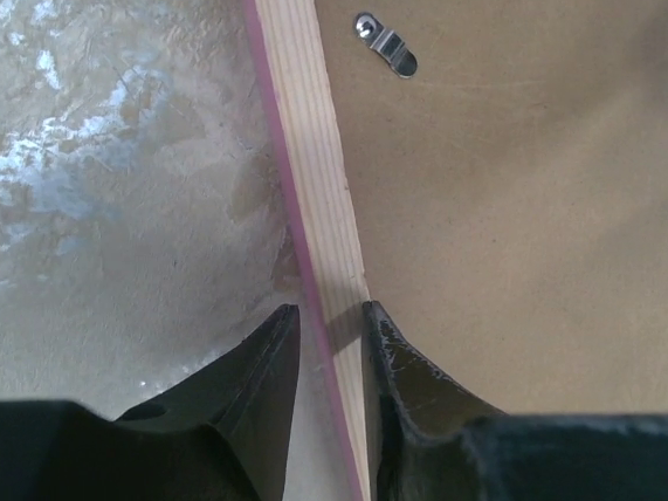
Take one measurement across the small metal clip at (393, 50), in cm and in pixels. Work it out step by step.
True size ≈ 2.4 cm
Endpoints: (357, 16), (415, 71)
Size in the image = √((415 − 357)² + (71 − 16)²) = 80 px
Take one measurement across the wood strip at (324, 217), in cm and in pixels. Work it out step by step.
True size ≈ 2.0 cm
Endpoints: (290, 225), (353, 212)
Size in the image = √((353 − 290)² + (225 − 212)²) = 64 px
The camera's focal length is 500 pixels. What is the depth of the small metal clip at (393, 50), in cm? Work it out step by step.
Distance from the camera = focal length × true size / size in the image = 500 × 2.4 / 80 = 15.0 cm
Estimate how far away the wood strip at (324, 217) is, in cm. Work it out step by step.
Distance from the camera = focal length × true size / size in the image = 500 × 2.0 / 64 = 15.6 cm
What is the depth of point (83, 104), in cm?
13.1
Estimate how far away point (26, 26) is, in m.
0.12
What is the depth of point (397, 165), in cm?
16.2
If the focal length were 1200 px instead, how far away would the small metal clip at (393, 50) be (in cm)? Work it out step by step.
Distance from the camera = focal length × true size / size in the image = 1200 × 2.4 / 80 = 36.0 cm
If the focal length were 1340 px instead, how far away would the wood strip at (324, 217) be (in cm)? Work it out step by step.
Distance from the camera = focal length × true size / size in the image = 1340 × 2.0 / 64 = 41.9 cm
